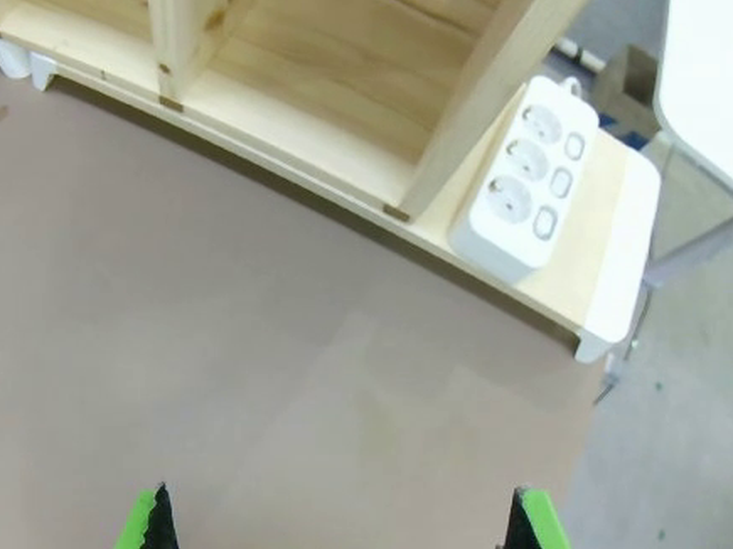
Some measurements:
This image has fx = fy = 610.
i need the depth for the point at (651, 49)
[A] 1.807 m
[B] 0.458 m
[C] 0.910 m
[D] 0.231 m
A
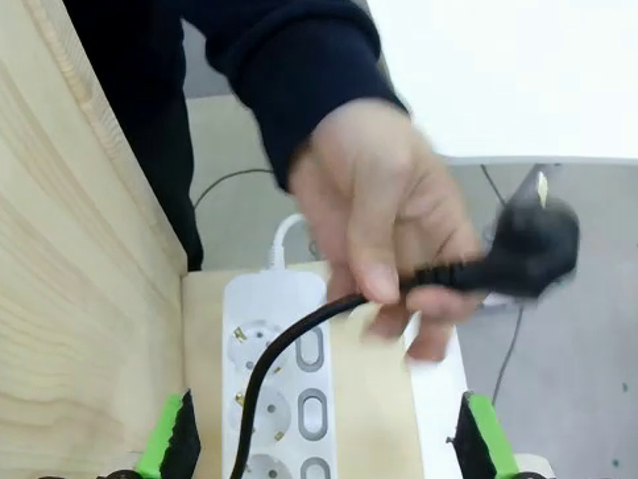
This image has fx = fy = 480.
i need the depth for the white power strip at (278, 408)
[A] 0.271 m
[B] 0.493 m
A
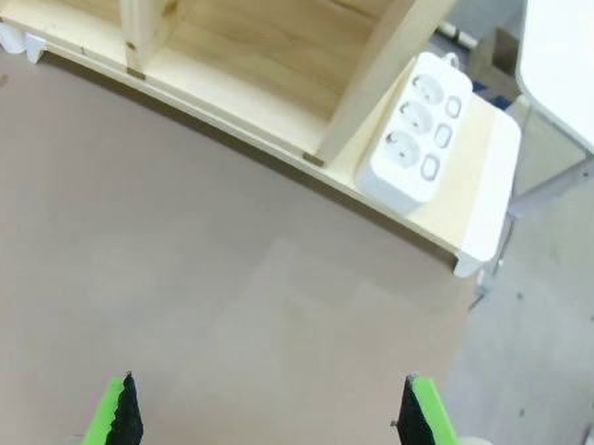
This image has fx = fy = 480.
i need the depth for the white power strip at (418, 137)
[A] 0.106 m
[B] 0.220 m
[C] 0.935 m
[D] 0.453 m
D
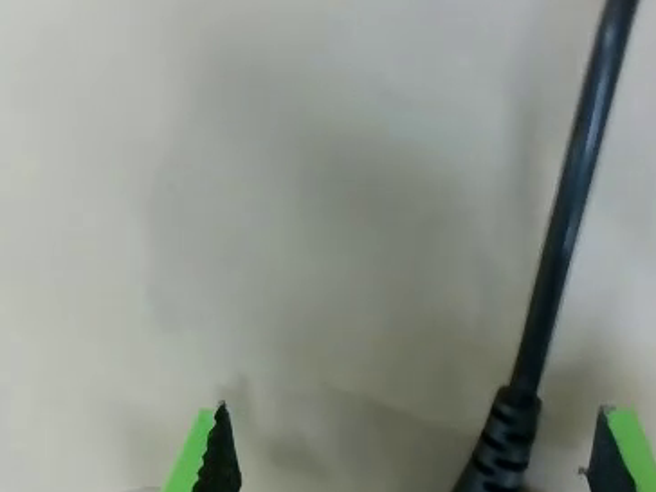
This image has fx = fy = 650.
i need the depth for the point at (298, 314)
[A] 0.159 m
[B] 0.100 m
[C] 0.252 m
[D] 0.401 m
A
